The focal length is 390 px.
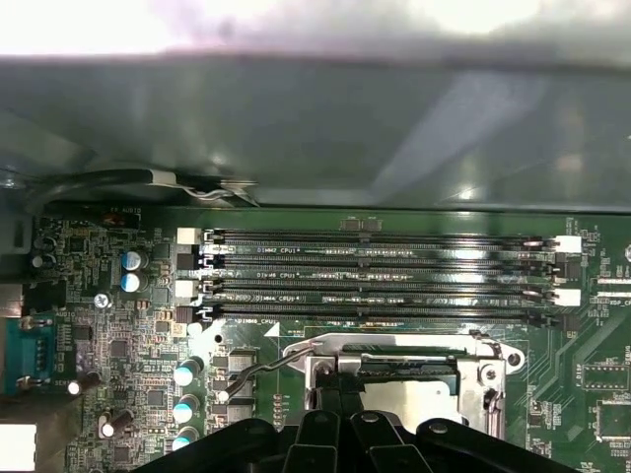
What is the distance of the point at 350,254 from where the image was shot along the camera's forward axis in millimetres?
168

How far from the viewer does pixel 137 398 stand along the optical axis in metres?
0.169

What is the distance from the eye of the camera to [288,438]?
0.105 meters

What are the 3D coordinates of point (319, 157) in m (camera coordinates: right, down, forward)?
(0.002, -0.022, 0.100)

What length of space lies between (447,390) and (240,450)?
98mm

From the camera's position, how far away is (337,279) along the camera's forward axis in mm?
168

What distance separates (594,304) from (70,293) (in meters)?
0.229

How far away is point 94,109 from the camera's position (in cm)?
7.4

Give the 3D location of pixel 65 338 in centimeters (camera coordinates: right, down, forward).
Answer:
(-10.8, 4.2, 16.9)

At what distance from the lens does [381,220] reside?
0.168 metres

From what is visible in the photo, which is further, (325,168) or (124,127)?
(325,168)

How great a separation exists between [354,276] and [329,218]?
0.027 m

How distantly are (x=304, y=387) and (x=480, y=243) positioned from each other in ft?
0.321

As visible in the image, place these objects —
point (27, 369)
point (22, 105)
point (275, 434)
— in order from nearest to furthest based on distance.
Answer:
1. point (22, 105)
2. point (275, 434)
3. point (27, 369)

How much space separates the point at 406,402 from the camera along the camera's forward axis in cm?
16.2

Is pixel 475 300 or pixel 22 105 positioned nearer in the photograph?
pixel 22 105

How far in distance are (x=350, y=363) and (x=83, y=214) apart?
0.126m

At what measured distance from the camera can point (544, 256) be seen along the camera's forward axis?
0.521ft

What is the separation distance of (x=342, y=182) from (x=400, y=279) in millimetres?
60

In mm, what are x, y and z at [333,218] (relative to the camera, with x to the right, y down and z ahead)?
(9, -10, 168)

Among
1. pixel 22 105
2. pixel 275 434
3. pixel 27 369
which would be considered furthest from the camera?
pixel 27 369

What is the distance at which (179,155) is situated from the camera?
10.4 centimetres
